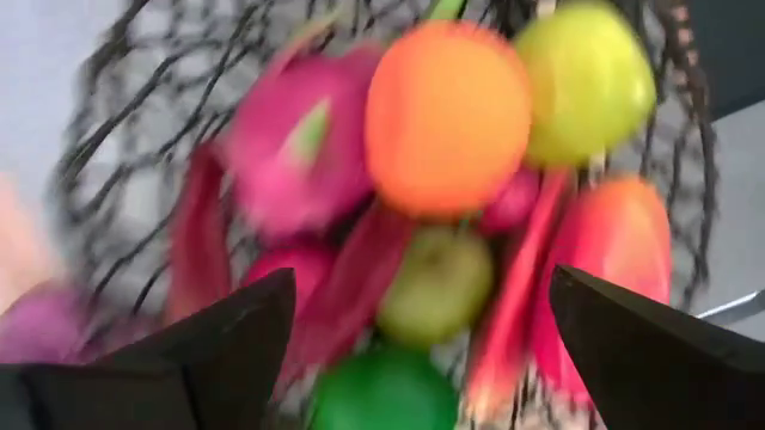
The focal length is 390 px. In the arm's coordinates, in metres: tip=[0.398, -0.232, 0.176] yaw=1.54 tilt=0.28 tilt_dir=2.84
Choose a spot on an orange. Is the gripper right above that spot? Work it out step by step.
Orange: at (450, 91)
Spot straight below the gripper: (390, 237)
Error right in the image: about 0.019 m
Error up in the image: about 0.063 m
Image right, in the arm's axes = (cos(yaw), sin(yaw)) = (cos(1.54), sin(1.54)) = (0.031, 1.000)
Image up, in the arm's axes = (-sin(yaw), cos(yaw)) = (-1.000, 0.031)
Move = error right * image right + error up * image up = 0.019 * (0.031, 1.000) + 0.063 * (-1.000, 0.031) = (-0.062, 0.021) m
New position = tip + move = (0.398, -0.232) + (-0.062, 0.021) = (0.336, -0.211) m
Distance to move = sqrt((-0.062)^2 + 0.021^2) = 0.065 m
Lined up (within 0.02 m)? 0.065 >= 0.02, so no
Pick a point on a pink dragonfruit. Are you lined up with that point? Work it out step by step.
Pink dragonfruit: at (293, 149)
Spot straight below the gripper: (390, 237)
Error right in the image: about -0.048 m
Error up in the image: about 0.044 m
Image right, in the arm's axes = (cos(yaw), sin(yaw)) = (cos(1.54), sin(1.54)) = (0.031, 1.000)
Image up, in the arm's axes = (-sin(yaw), cos(yaw)) = (-1.000, 0.031)
Move = error right * image right + error up * image up = -0.048 * (0.031, 1.000) + 0.044 * (-1.000, 0.031) = (-0.045, -0.047) m
New position = tip + move = (0.398, -0.232) + (-0.045, -0.047) = (0.353, -0.279) m
Distance to move = sqrt((-0.045)^2 + (-0.047)^2) = 0.065 m
Lined up (within 0.02 m)? 0.065 >= 0.02, so no
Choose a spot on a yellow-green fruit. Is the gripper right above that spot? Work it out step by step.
Yellow-green fruit: at (580, 49)
Spot straight below the gripper: (390, 237)
Error right in the image: about 0.075 m
Error up in the image: about 0.082 m
Image right, in the arm's axes = (cos(yaw), sin(yaw)) = (cos(1.54), sin(1.54)) = (0.031, 1.000)
Image up, in the arm's axes = (-sin(yaw), cos(yaw)) = (-1.000, 0.031)
Move = error right * image right + error up * image up = 0.075 * (0.031, 1.000) + 0.082 * (-1.000, 0.031) = (-0.080, 0.078) m
New position = tip + move = (0.398, -0.232) + (-0.080, 0.078) = (0.318, -0.154) m
Distance to move = sqrt((-0.080)^2 + 0.078^2) = 0.112 m
Lined up (within 0.02 m)? 0.112 >= 0.02, so no
